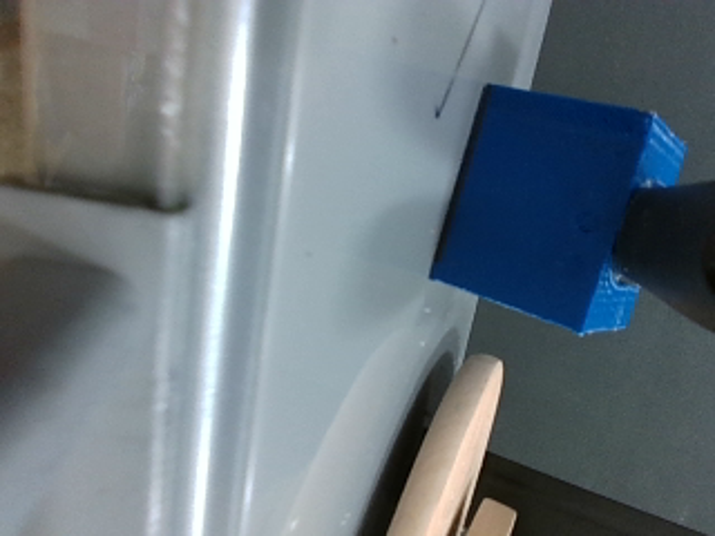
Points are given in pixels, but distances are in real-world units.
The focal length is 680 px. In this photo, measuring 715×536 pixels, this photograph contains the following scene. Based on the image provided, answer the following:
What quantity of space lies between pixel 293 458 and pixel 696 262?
72 mm

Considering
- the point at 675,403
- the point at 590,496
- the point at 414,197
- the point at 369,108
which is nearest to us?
the point at 369,108

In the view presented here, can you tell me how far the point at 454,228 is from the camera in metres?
0.166

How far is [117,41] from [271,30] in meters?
0.016

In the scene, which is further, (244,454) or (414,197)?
(414,197)

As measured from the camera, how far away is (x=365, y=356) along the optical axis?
140 mm

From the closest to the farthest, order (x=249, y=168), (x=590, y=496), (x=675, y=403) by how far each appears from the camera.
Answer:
(x=249, y=168), (x=590, y=496), (x=675, y=403)

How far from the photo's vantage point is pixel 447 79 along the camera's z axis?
136 mm

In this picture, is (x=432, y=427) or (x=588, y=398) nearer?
(x=432, y=427)

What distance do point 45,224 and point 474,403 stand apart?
14.1cm

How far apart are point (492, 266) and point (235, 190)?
0.092 metres

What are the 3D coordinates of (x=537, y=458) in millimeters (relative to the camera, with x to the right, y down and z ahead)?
(112, 128, 455)

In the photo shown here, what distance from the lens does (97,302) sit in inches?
3.14

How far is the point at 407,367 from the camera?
0.596ft

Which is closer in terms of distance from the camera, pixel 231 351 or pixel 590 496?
pixel 231 351

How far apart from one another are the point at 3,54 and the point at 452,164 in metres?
0.104

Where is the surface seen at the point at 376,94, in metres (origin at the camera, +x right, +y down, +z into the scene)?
(0.001, -0.026, 0.104)

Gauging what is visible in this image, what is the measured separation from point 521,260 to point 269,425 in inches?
3.01

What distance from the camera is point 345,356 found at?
12.8 cm

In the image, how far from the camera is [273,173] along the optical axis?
0.272 ft

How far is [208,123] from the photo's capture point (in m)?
0.074

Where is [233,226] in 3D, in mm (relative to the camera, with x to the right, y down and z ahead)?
(-16, -5, 81)

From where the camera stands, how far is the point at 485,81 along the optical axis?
0.548 ft
